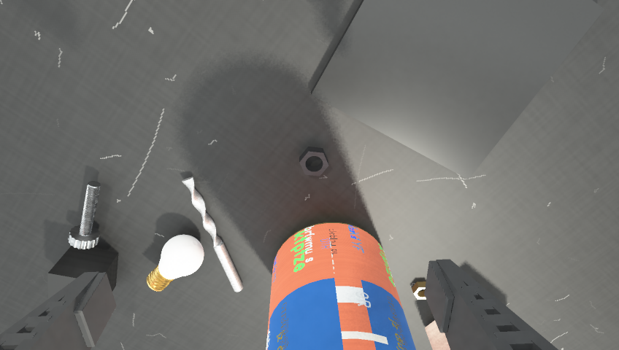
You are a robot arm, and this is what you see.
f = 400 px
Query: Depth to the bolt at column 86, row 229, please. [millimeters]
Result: roughly 208 millimeters
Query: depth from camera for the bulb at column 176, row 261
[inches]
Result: roughly 8.0 inches
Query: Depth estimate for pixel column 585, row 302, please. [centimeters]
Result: roughly 25.3 centimeters
